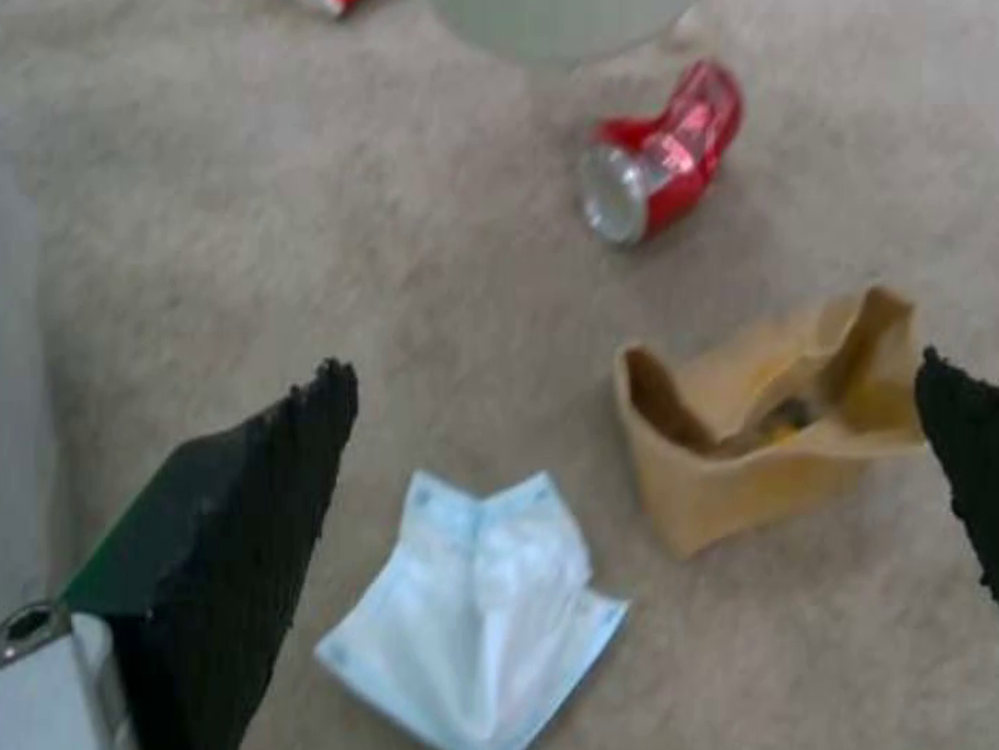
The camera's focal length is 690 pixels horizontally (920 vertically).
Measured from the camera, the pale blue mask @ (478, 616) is 30.2 centimeters away.
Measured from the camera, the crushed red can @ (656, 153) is 45.7 centimeters away.
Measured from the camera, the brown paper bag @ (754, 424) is 37.4 centimeters away.
